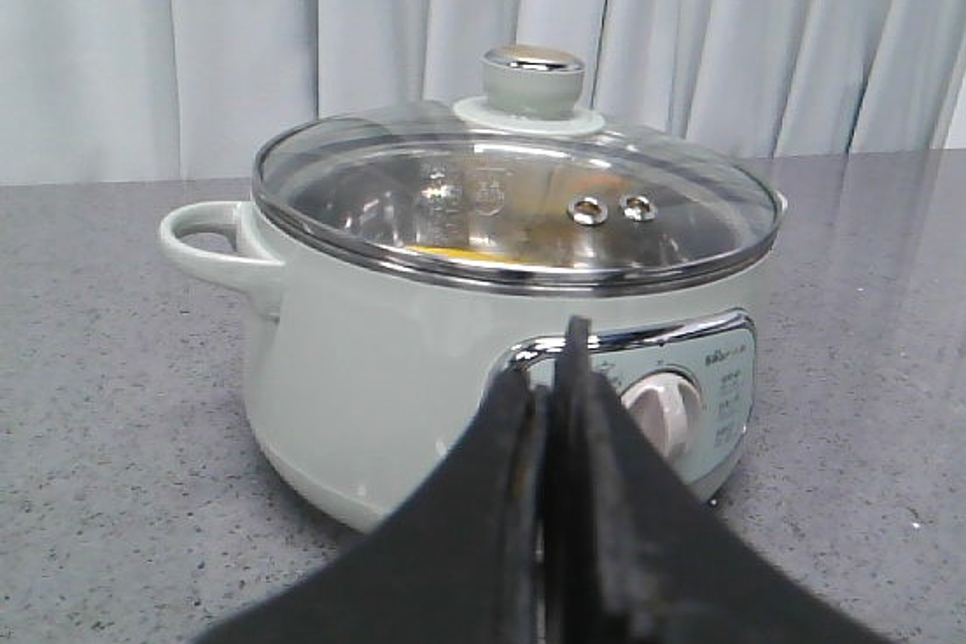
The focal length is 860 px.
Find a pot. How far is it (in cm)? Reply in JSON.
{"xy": [398, 244], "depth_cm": 30.5}
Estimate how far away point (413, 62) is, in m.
0.827
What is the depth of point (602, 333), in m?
0.301
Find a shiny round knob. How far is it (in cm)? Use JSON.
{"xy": [662, 401], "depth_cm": 30.6}
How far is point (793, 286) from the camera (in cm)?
67.3
